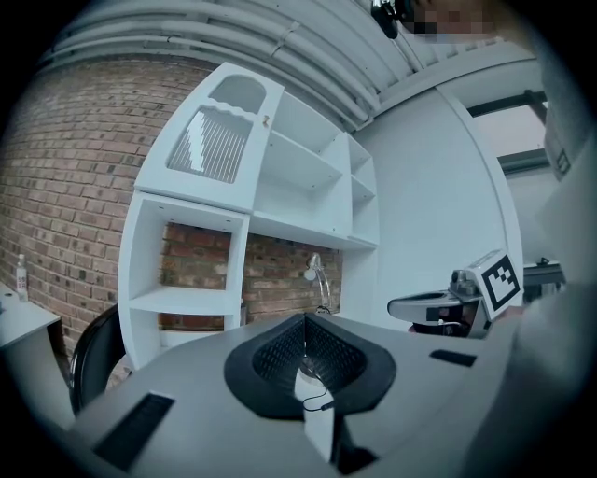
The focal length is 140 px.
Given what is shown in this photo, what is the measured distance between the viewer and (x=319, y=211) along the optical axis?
70.2 centimetres

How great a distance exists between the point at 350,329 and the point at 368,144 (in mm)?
1576

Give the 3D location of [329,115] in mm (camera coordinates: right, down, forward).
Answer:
(289, -1278, 1139)

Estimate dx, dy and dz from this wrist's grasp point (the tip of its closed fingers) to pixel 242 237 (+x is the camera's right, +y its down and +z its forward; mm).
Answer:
(-152, -62, 220)

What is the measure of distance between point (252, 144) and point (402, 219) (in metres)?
1.00

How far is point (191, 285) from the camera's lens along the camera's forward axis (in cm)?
46.1

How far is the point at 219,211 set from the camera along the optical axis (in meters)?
0.30

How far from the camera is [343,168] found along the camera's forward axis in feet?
2.02

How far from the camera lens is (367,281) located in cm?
74.3

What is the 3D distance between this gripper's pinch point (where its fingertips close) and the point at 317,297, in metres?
0.77

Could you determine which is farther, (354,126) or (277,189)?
(354,126)

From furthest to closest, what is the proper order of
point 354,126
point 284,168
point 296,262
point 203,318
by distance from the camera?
point 354,126
point 296,262
point 284,168
point 203,318

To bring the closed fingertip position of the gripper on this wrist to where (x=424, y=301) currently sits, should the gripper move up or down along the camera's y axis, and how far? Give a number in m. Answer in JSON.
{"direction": "down", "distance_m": 0.023}

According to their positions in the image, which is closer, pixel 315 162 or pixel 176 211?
pixel 176 211

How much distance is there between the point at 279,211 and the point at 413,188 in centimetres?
94.1

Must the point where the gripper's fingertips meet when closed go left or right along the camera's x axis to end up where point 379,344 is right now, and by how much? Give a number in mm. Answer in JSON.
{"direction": "right", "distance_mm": 32}

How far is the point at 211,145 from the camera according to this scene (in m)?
0.29

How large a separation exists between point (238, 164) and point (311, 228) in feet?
0.93

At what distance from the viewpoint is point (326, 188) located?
0.69 m

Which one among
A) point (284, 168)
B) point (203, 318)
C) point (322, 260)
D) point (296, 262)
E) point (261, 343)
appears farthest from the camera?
point (322, 260)

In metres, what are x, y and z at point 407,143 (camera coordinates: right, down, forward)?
(0.849, -0.786, 0.839)

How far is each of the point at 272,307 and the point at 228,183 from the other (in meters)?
0.58

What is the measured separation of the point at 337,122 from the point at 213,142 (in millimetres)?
1454

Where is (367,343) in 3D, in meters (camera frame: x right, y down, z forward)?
(0.034, 0.053, 0.060)

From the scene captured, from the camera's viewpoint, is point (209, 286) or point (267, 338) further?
point (209, 286)

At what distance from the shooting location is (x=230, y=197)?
0.997 feet

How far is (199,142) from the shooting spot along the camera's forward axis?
269 millimetres
